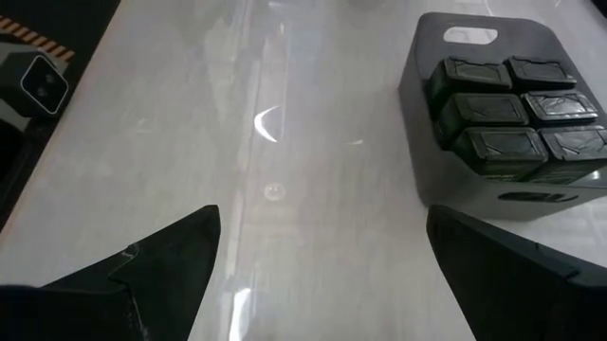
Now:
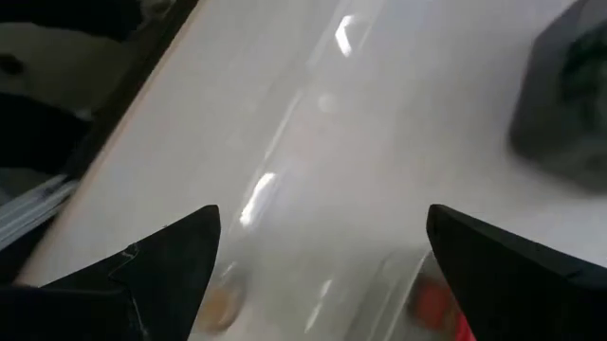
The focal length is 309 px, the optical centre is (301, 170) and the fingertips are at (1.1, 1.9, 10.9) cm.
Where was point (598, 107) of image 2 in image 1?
[474, 147]
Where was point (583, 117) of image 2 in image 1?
[467, 161]
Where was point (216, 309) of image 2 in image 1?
out of view
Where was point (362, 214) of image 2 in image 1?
out of view
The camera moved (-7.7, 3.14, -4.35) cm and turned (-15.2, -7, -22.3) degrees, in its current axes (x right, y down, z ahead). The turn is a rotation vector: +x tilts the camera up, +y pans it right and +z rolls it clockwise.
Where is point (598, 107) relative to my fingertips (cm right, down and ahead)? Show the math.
Same point in image 1: (474, 147)
Lens distortion: small
Without the rotation = (474, 147) rotated by (15.2, 7, 22.3) degrees = (544, 143)
Disparity in x = 544 − 598 = -54 px
Pixels from centre = 544 − 301 = 243 px
Depth = (focal length × move right − pixels from centre × move ahead) / disparity = (309 × (-7.7) − 243 × (-4.35)) / (-54) = (-2379.3 − (-1057.05)) / (-54) = -1322.25 / (-54) = 24.5 cm
Right of the camera ≈ 23.9 cm
Down from the camera ≈ -5.0 cm
Offset = (right, down, depth) − fingertips = (23.9, -5.0, 24.5) − (1.1, 1.9, 10.9) = (22.8, -6.9, 13.6) cm
Between the fingers? no
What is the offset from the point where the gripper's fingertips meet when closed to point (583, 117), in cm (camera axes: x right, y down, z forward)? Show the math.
Same point in image 1: (467, 161)
Lens distortion: small
Without the rotation = (467, 161) rotated by (15.2, 7, 22.3) degrees = (528, 154)
Disparity in x = 528 − 583 = -55 px
Pixels from centre = 528 − 301 = 227 px
Depth = (focal length × move right − pixels from centre × move ahead) / disparity = (309 × (-7.7) − 227 × (-4.35)) / (-55) = (-2379.3 − (-987.45)) / (-55) = -1391.85 / (-55) = 25.3 cm
Right of the camera ≈ 23.4 cm
Down from the camera ≈ -4.3 cm
Offset = (right, down, depth) − fingertips = (23.4, -4.3, 25.3) − (1.1, 1.9, 10.9) = (22.3, -6.2, 14.4) cm
Between the fingers? no
